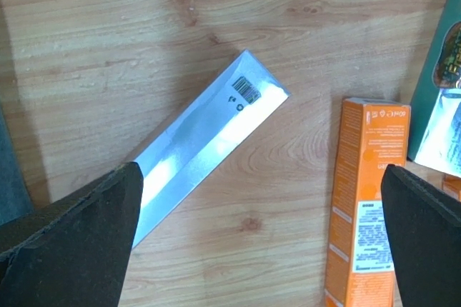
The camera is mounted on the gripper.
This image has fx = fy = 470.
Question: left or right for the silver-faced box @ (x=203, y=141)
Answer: left

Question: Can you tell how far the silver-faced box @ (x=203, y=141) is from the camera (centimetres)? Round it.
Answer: 28 cm

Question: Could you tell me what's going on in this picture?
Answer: Two dark gripper fingers reach in from the lower corners over a light wooden surface. A shiny silvery box with a barcode on its end lies diagonally between them, and an orange box stands out on the right. Part of a green and white package shows at the upper right, and something dark is at the left edge.

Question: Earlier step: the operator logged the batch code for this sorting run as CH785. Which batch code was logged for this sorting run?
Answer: CH785

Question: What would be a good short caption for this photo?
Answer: Gripper above boxes on wood

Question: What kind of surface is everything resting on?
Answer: Light wood with visible grain

